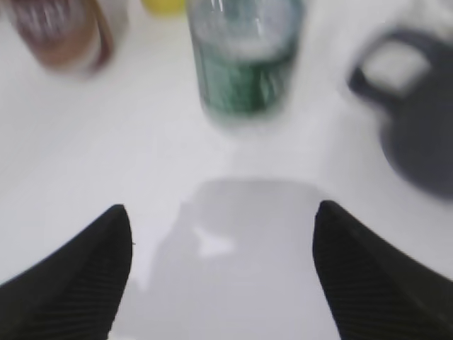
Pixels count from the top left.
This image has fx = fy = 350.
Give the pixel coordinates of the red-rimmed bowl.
The camera can't see the red-rimmed bowl from here.
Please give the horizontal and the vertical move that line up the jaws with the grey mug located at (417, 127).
right: 10.0 cm, up: 1.3 cm
